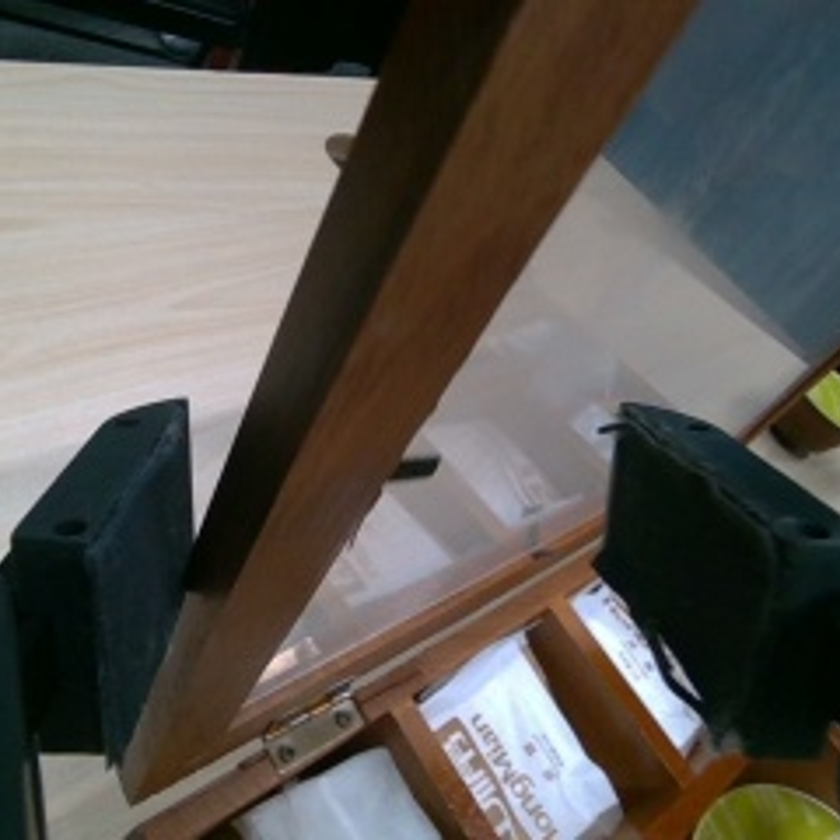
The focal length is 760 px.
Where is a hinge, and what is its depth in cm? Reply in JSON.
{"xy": [320, 726], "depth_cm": 17.0}
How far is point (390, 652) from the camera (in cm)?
18.6
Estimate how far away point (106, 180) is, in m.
0.338
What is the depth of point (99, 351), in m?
0.276
